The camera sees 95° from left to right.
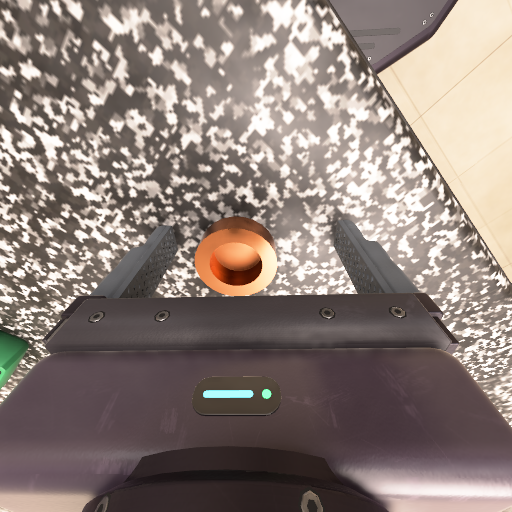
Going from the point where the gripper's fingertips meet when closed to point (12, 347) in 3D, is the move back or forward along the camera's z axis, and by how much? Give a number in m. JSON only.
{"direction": "forward", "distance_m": 0.058}

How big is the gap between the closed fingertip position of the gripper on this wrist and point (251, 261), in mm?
24

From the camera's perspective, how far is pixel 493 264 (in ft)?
0.594

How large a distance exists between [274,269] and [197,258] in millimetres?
52

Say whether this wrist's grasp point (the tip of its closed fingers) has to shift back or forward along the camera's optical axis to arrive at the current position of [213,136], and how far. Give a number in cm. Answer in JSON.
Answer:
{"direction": "back", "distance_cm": 3.1}

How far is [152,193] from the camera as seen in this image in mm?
151

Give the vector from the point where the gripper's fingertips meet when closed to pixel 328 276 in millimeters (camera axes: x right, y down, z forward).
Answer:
(59, 30, 22)

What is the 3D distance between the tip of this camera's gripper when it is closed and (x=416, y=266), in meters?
0.127

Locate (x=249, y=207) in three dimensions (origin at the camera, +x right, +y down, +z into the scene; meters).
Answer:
(-0.004, -0.032, 0.155)

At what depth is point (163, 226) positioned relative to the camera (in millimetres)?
157

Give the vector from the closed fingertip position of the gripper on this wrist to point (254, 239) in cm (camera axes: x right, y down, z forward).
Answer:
(0.0, 0.4, -1.5)

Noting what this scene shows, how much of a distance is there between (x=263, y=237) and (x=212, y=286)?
54 millimetres

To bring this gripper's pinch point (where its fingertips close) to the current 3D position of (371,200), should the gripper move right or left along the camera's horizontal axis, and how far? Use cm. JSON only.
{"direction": "right", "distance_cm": 7.6}

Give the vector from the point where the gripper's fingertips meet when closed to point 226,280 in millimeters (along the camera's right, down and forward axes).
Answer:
(-20, 32, 7)

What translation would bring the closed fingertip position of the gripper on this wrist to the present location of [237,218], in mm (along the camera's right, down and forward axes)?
(-11, -11, -7)

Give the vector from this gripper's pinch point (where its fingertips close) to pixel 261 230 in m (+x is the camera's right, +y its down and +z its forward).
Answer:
(0.005, -0.002, -0.010)

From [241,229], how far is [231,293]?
5.3 cm

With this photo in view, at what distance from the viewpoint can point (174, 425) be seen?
1.84 inches

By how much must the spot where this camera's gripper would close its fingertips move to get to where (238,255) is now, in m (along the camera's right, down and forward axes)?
(-0.012, 0.014, 0.013)

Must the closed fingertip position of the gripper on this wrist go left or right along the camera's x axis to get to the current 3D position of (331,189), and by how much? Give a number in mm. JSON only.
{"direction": "right", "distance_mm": 49}
